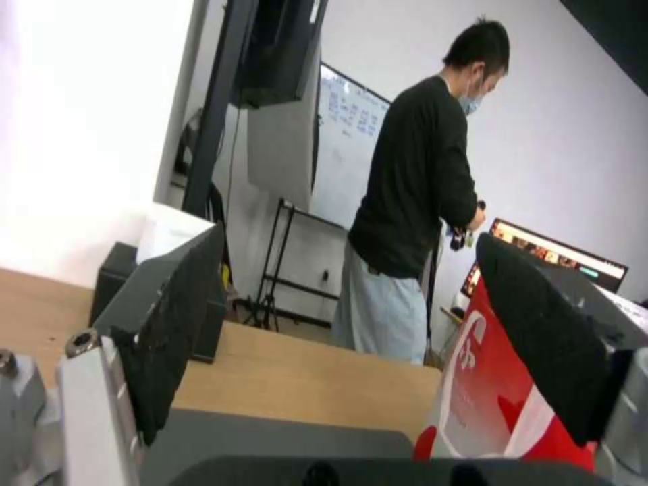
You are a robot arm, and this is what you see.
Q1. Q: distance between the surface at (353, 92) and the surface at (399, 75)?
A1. Around 0.59 metres.

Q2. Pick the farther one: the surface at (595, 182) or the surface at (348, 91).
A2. The surface at (595, 182).

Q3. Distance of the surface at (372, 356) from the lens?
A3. Around 0.90 metres.

